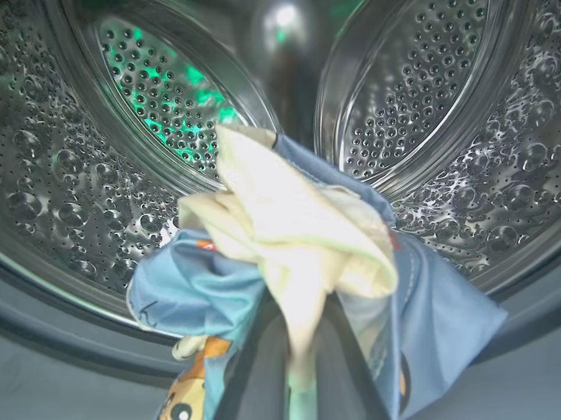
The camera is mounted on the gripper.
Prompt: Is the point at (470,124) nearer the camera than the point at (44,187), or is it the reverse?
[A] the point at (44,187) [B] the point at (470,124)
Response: [A] the point at (44,187)

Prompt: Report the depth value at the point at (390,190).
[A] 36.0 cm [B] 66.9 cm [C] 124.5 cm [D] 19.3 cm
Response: [A] 36.0 cm

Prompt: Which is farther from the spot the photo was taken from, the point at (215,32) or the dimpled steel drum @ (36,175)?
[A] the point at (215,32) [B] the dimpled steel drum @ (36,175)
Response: [A] the point at (215,32)

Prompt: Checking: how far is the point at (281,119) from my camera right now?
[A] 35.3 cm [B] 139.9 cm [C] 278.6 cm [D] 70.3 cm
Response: [A] 35.3 cm

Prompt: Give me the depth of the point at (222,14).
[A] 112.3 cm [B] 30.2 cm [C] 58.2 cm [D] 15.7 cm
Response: [B] 30.2 cm

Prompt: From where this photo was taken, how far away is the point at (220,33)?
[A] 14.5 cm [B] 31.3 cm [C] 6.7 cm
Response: [B] 31.3 cm

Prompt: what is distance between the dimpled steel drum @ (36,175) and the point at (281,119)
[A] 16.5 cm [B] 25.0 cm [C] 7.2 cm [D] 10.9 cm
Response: [B] 25.0 cm

